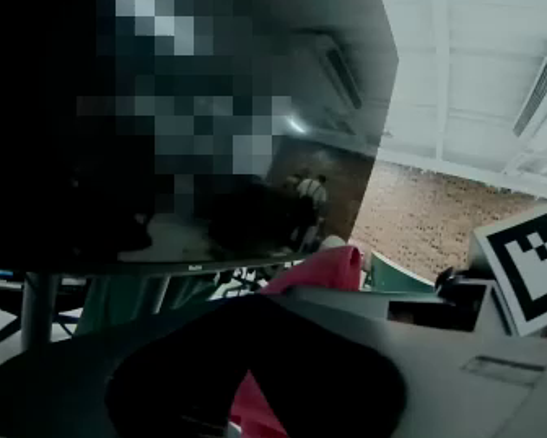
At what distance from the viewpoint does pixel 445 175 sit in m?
4.175

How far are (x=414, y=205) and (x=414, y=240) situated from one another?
63.8 centimetres

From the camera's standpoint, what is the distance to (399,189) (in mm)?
4693

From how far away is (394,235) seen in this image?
4724mm

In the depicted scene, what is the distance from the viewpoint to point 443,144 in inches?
151.40

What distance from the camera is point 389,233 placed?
4786 millimetres

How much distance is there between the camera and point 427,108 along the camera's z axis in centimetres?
297.6

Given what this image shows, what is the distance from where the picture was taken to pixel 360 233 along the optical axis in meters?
5.138

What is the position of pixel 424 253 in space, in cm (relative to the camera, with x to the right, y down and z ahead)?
(277.4, 71.3, 436.8)

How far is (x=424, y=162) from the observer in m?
4.389

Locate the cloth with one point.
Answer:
(319,274)

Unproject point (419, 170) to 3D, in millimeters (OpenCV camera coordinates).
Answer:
(2866, -843, 4473)

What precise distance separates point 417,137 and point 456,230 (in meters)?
1.791
